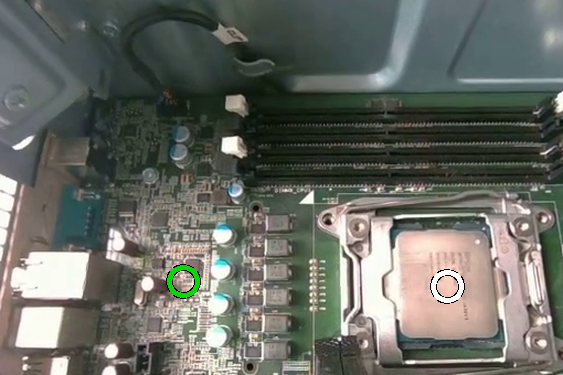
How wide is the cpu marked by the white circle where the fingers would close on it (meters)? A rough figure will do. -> 0.04
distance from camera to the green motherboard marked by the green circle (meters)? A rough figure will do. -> 0.19
